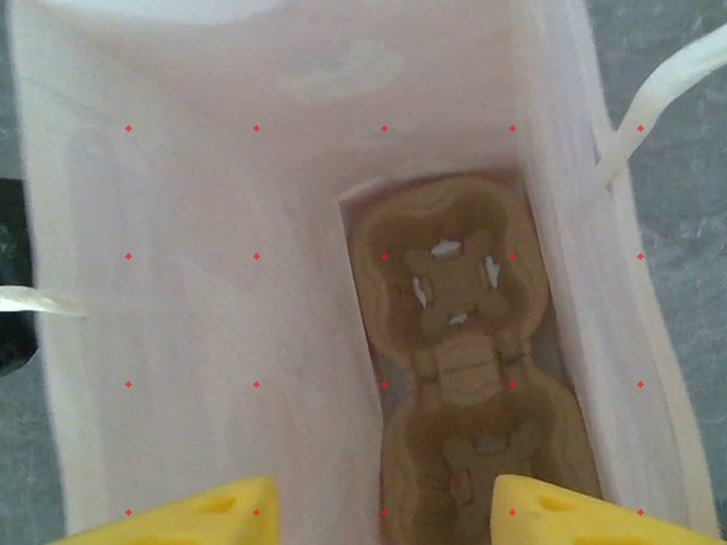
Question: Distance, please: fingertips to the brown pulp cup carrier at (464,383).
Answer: 21.2 centimeters

